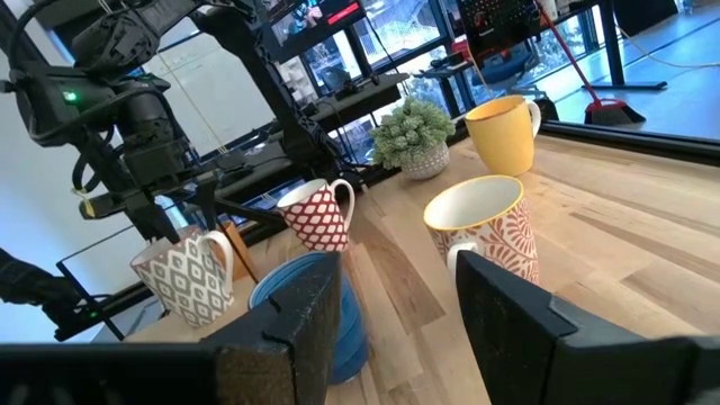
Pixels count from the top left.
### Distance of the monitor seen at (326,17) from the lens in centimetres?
about 109.6 centimetres

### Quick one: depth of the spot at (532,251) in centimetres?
about 30.0 centimetres

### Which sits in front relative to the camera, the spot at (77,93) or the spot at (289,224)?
the spot at (77,93)

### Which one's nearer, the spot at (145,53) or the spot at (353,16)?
the spot at (145,53)

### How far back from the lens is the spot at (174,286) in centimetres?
about 40.2 centimetres

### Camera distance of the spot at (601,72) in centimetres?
about 340.6 centimetres

